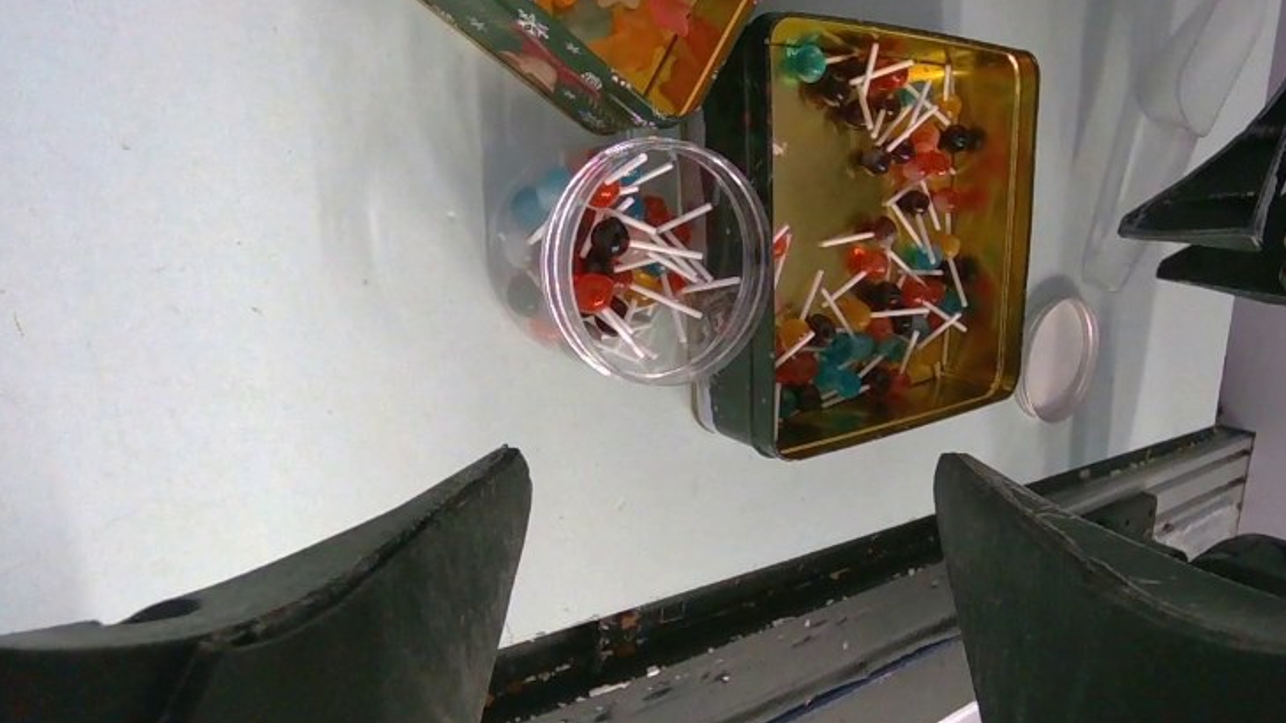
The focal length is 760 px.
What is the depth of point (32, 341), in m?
0.205
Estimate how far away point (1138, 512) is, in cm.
62.4
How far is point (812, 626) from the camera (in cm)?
41.4
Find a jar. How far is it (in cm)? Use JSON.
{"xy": [669, 327], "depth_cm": 32.2}
